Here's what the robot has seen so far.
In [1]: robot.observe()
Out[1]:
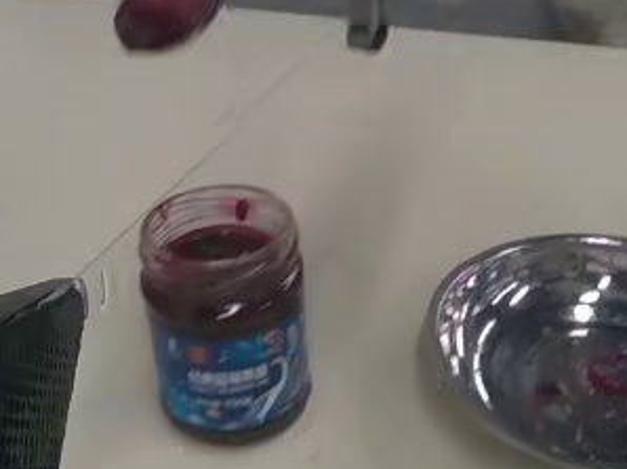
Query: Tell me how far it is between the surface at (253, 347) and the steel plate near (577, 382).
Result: 12.5 cm
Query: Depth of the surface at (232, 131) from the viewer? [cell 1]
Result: 50.5 cm
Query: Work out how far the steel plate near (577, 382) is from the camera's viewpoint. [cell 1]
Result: 30.6 cm
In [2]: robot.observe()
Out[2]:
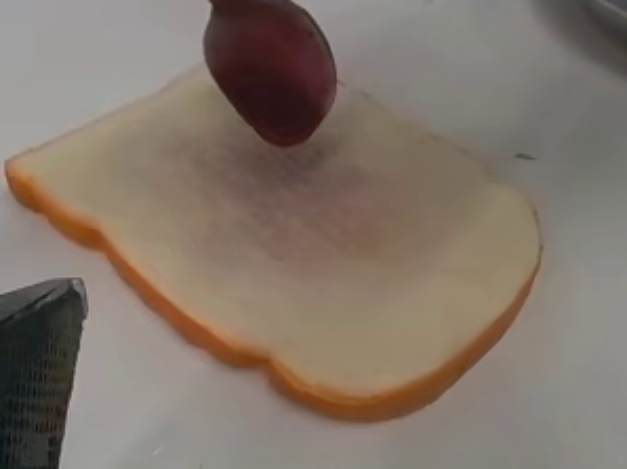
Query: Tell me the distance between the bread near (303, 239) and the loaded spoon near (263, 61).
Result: 5.2 cm
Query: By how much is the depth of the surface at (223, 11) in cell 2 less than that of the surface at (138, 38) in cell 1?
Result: 3.9 cm
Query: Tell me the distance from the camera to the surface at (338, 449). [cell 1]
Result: 28.8 cm
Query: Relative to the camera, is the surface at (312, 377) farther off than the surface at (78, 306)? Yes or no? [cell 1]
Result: Yes
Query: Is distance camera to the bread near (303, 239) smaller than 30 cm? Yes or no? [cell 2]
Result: Yes
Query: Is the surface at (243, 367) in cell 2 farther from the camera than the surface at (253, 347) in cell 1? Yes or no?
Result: No
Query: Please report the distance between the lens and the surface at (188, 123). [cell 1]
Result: 51.9 cm
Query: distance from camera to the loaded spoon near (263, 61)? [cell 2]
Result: 18.9 cm
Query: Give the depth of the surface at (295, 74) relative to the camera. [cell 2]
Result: 19.2 cm
